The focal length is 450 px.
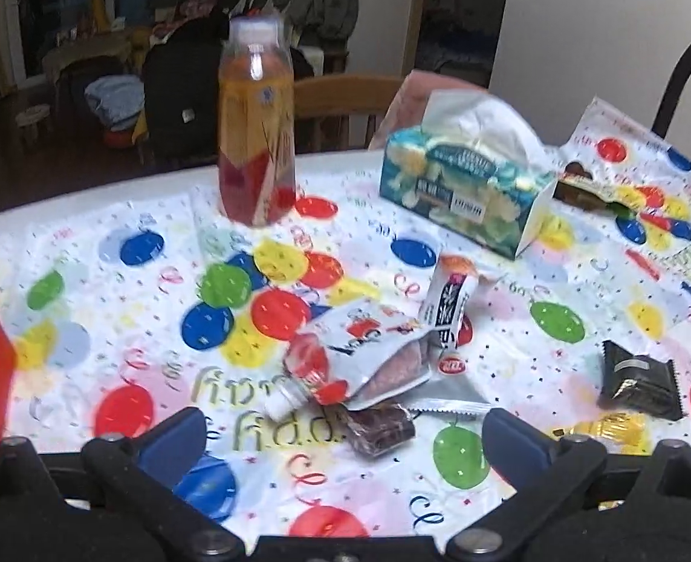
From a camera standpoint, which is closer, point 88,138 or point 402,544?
point 402,544

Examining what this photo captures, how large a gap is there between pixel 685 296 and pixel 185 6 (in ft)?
14.861

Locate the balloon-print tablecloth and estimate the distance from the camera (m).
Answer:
(569, 281), 0.393 m

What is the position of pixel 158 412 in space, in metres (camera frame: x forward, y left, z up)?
(0.255, 0.117, -0.080)

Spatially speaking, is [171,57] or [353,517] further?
[171,57]

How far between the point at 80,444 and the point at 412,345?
8.38 inches

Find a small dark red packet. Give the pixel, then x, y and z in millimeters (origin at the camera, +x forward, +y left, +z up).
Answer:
(378,428), at (238, -18, -80)

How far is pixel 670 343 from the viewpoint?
32.7 cm

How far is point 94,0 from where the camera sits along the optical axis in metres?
3.272

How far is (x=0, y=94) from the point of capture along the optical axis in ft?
10.569

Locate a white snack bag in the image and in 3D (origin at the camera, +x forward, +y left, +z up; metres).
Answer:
[447,311], at (0.279, -0.064, -0.019)

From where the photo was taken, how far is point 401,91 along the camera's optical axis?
79.4cm

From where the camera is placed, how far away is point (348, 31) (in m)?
1.820

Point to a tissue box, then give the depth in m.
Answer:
(465,186), 0.402 m

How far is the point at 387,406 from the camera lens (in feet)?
0.818

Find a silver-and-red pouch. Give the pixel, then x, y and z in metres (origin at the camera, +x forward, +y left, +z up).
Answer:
(357, 360), at (0.250, -0.007, -0.044)

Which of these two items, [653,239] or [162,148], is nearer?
[653,239]

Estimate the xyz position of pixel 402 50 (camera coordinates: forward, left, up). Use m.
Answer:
(1.995, -0.274, 1.130)

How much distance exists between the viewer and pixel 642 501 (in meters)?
0.059

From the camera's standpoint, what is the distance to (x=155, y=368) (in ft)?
0.923

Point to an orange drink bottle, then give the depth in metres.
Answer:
(257, 124), 0.356 metres

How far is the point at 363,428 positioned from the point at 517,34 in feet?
3.620

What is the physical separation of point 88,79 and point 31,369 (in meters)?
3.346
